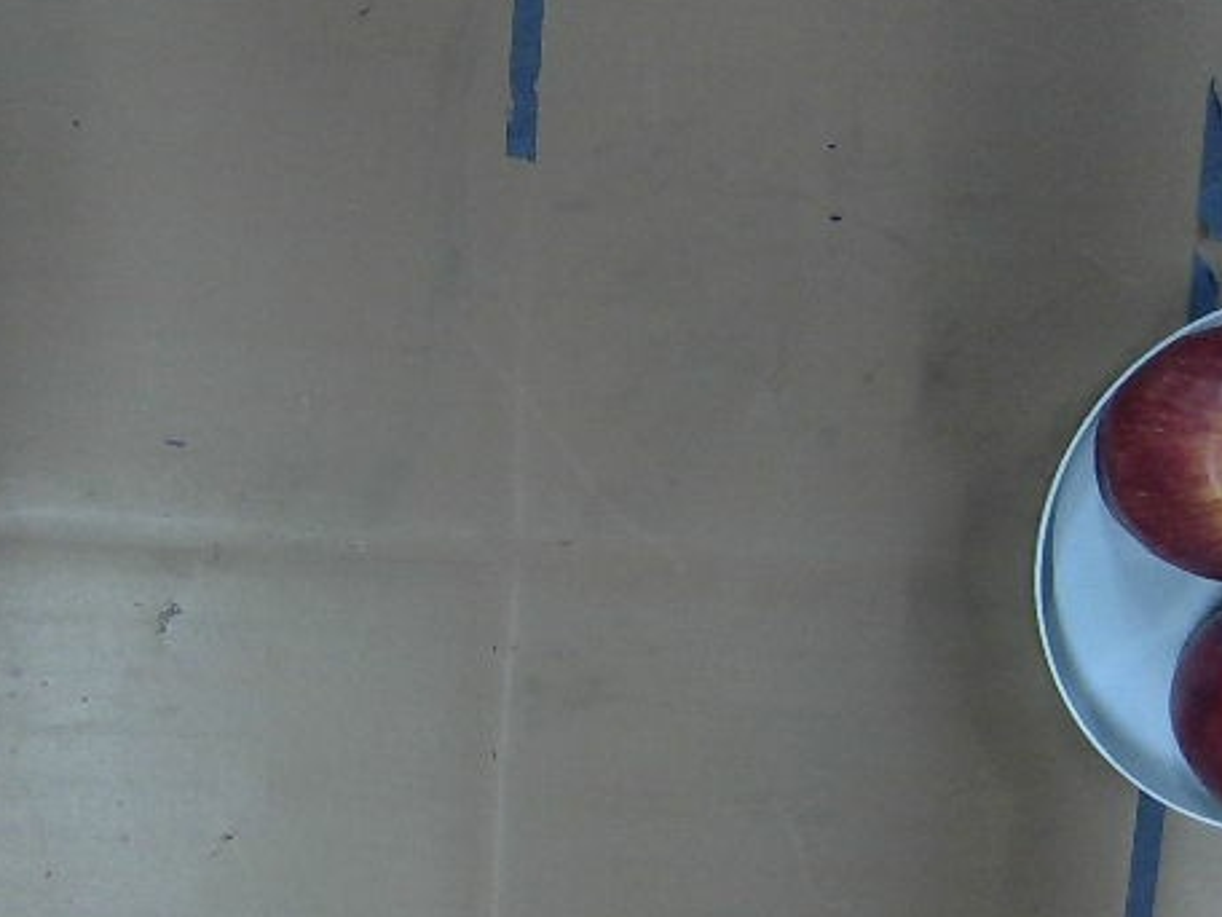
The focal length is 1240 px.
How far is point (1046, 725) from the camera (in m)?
0.433
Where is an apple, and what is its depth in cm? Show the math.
Pixel: (1201, 446)
Edge pixels: (1204, 331), (1204, 575)
Span in the image = 575 - 331 = 244 px
True span ~ 7.3 cm
Depth = focal length * true span / span in the image = 1240 * 7.3 / 244 = 37.1 cm
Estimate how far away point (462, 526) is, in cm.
43.0
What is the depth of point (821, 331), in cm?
42.1
